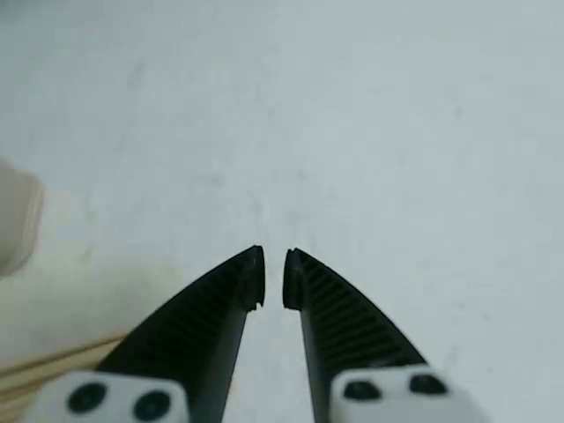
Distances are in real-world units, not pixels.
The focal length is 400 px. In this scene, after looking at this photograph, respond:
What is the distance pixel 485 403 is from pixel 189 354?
0.674 feet

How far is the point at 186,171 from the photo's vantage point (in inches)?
10.89

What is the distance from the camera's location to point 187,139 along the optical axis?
0.942 feet

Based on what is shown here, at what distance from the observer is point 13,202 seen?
25.8cm

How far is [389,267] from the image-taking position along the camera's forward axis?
0.252 m

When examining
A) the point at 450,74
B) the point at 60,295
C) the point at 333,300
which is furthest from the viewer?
the point at 450,74

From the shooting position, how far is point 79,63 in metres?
0.314

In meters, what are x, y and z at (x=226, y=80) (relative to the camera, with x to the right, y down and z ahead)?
(-0.039, -0.098, 0.310)

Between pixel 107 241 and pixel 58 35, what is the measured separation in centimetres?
18.8

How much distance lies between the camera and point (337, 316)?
10.2cm

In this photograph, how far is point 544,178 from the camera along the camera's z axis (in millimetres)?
280

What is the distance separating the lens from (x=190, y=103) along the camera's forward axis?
30.0 centimetres

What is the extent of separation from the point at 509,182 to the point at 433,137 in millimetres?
60

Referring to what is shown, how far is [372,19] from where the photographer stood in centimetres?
34.0

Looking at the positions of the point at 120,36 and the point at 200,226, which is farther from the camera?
the point at 120,36

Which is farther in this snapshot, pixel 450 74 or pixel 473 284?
pixel 450 74

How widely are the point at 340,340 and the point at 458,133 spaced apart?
0.248m

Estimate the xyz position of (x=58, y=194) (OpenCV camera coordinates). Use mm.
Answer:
(-145, -8, 267)

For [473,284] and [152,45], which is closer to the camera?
[473,284]

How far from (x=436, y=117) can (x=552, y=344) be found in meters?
0.167

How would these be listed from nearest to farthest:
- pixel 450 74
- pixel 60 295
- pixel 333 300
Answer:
1. pixel 333 300
2. pixel 60 295
3. pixel 450 74

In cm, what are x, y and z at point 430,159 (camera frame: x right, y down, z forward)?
(10.9, -3.4, 28.5)

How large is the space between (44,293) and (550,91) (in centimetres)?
38.7
